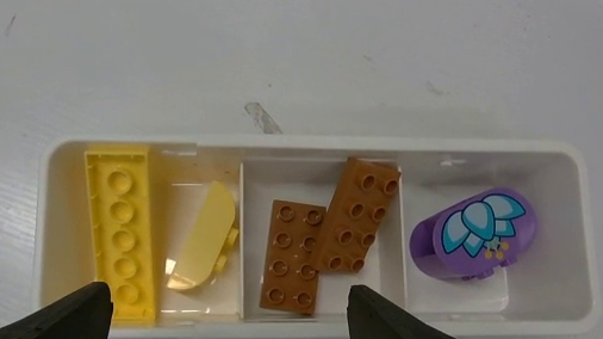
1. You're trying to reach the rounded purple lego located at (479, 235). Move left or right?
Right.
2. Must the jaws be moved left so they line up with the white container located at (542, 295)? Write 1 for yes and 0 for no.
0
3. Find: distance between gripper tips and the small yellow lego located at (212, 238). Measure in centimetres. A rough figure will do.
10 cm.
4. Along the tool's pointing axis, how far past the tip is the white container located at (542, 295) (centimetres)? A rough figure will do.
6 cm.
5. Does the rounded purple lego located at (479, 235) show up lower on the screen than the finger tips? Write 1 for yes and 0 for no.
0.
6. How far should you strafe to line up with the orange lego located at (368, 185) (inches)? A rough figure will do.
Right by 3 in.
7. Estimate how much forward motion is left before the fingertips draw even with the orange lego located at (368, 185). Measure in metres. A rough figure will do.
0.10 m.
